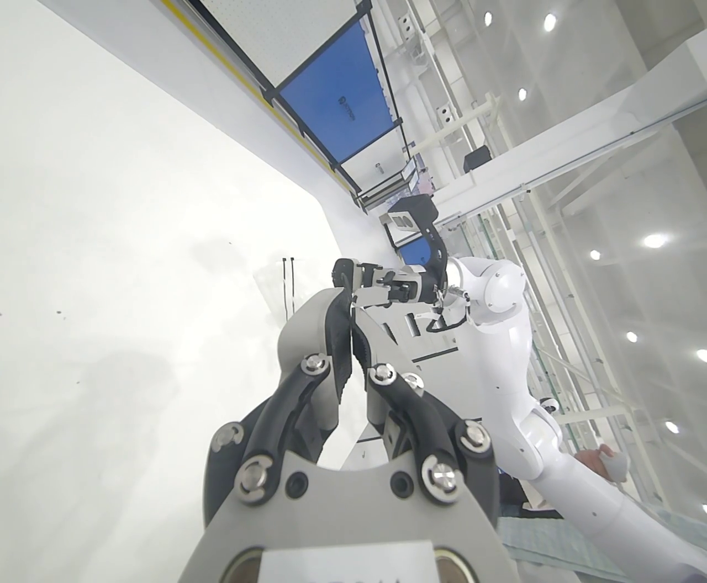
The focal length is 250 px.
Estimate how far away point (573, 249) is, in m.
3.67
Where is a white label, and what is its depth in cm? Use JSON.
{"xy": [394, 561], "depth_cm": 4.6}
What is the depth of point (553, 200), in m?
3.64
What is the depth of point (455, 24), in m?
3.54
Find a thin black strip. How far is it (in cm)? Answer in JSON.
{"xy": [435, 353], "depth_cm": 114.3}
